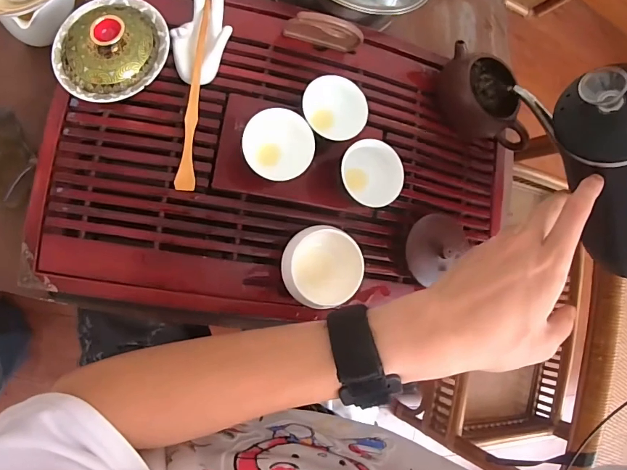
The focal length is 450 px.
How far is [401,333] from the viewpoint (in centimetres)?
23.3

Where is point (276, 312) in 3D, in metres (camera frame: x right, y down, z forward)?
(-0.030, 0.063, 0.358)

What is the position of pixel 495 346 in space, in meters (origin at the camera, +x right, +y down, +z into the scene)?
(0.102, 0.062, 0.231)

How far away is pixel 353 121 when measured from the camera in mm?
348

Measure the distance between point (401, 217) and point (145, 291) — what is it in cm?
23.0

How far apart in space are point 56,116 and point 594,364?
0.79 m

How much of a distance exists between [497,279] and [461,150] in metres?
0.22

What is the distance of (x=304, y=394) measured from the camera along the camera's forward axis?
0.23 meters

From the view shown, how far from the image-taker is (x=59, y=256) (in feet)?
0.99

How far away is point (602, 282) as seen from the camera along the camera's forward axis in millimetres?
615

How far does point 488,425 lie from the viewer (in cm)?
111.9

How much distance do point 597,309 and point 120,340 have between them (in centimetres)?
70.4

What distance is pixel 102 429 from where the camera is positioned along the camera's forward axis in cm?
21.2

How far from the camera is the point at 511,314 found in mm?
233

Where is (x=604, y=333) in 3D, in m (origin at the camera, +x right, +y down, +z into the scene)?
(0.472, 0.152, 0.600)

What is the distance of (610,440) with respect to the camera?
0.60 meters

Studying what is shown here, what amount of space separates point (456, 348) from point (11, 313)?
1053 mm

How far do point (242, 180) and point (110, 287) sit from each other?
135 mm
